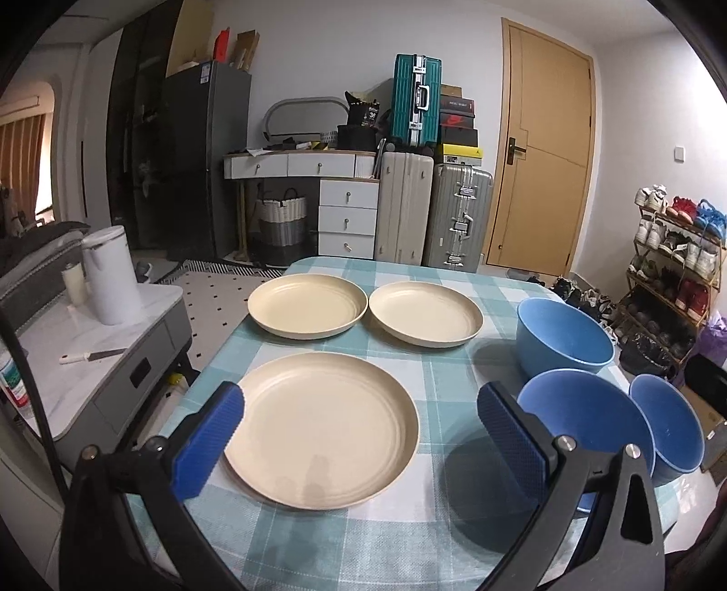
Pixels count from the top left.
[INFO] lens-to-spot at pixel (250, 401) distance: 27.1 cm
[INFO] which farther the checked table at pixel (445, 387) or the spot at pixel (303, 460): the checked table at pixel (445, 387)
[INFO] the spot at pixel (367, 177) depth value: 151.8 cm
[INFO] Distance (the checked table at pixel (445, 387), the spot at pixel (303, 460)): 20.1 cm
[INFO] proximity winner the spot at pixel (533, 492) vs the spot at pixel (318, 268): the spot at pixel (533, 492)
